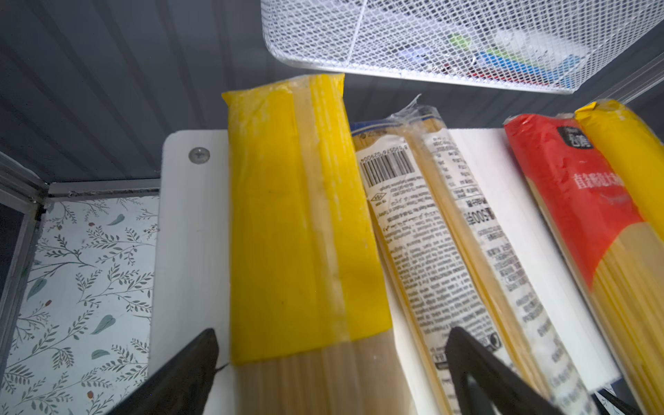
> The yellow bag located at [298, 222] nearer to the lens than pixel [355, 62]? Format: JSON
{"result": true}
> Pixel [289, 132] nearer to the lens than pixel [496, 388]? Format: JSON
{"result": false}
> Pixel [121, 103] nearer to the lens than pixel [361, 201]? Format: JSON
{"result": false}
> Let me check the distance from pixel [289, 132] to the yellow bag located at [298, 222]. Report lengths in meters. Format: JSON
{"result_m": 0.045}
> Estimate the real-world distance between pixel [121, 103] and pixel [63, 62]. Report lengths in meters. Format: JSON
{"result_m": 0.064}
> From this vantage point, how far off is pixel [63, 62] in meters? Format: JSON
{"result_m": 0.275}
